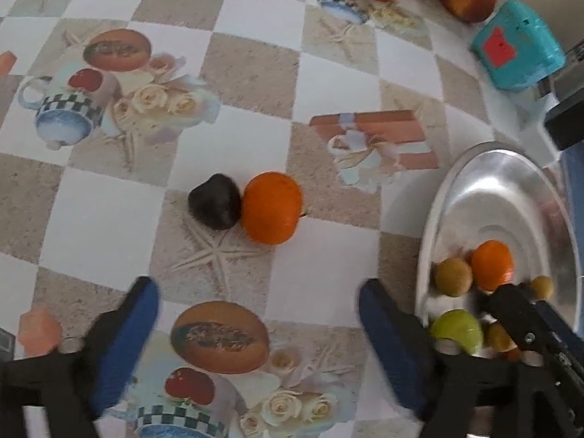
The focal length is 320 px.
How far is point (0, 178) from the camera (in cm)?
15.8
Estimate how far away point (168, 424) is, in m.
0.136
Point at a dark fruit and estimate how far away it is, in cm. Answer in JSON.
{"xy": [216, 199], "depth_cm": 15.8}
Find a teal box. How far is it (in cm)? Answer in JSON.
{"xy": [510, 42], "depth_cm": 22.5}
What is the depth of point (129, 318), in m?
0.078
